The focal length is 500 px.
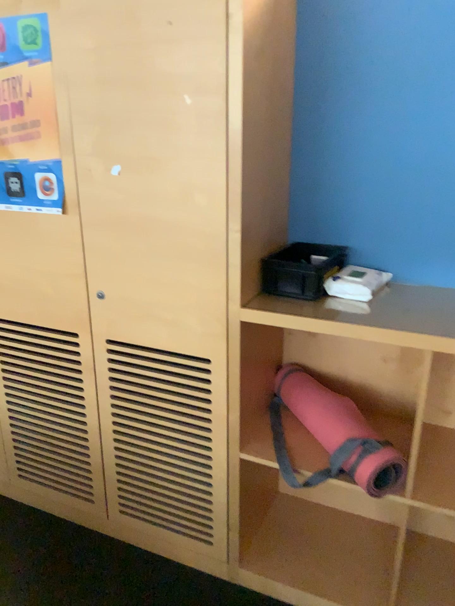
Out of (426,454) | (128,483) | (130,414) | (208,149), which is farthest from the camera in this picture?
(128,483)

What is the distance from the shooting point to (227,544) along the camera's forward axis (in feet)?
5.94

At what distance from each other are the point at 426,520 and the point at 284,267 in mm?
1180

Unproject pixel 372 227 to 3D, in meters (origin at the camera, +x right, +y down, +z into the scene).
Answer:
(0.49, -0.23, 1.71)

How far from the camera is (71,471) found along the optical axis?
207 centimetres

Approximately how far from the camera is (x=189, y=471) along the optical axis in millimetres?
1796

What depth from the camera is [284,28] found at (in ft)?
5.07

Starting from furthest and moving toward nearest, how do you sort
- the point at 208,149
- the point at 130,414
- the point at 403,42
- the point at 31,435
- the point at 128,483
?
the point at 31,435 > the point at 128,483 > the point at 130,414 > the point at 403,42 > the point at 208,149

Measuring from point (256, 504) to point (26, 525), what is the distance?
0.96 meters

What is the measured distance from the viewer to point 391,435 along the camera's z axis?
1789 mm

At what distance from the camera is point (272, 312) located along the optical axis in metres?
1.51

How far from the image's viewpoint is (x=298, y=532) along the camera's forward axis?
197 centimetres

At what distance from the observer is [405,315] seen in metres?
1.50

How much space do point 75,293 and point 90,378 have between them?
1.07 ft

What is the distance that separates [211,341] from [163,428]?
0.42 metres

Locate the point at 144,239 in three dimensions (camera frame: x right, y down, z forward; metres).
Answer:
(-0.26, -0.18, 1.57)

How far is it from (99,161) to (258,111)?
1.67 feet

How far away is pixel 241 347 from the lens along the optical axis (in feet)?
5.15

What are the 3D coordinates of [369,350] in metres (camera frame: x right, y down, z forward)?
(0.52, 0.20, 1.83)

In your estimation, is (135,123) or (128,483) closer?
(135,123)

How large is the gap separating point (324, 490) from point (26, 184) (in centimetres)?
166

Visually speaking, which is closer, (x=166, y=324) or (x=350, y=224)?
(x=166, y=324)

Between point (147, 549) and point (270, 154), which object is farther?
point (147, 549)
